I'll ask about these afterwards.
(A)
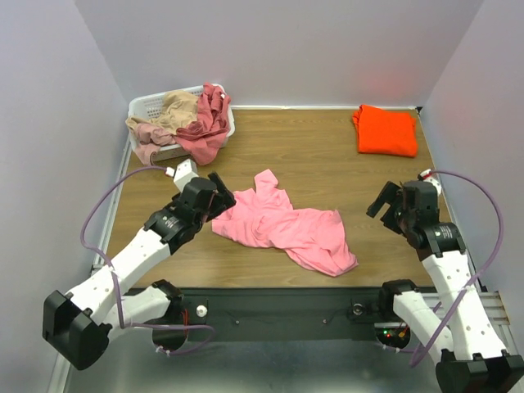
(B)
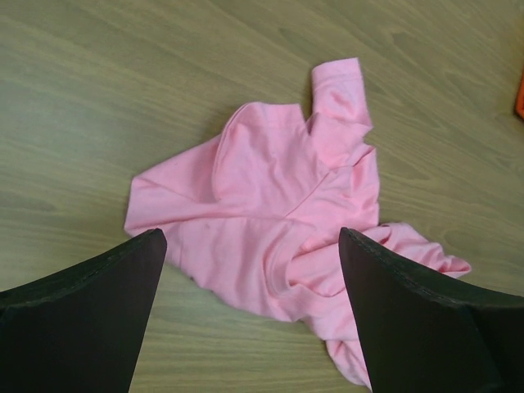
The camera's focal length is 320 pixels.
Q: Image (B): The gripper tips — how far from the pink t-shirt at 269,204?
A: 15cm
